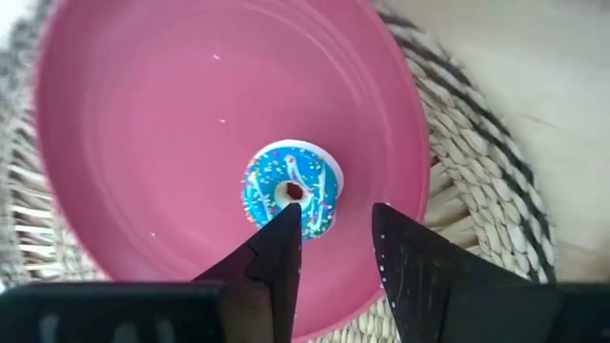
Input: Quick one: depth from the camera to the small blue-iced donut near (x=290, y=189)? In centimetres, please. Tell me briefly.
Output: Its depth is about 14.6 cm.
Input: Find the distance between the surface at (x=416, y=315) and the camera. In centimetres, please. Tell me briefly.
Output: It's roughly 7.3 cm from the lens.
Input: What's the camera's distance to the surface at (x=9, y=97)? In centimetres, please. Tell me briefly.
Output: Estimated at 19.7 cm.
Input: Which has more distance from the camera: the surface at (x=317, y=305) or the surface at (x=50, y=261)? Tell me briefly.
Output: Probably the surface at (x=50, y=261).
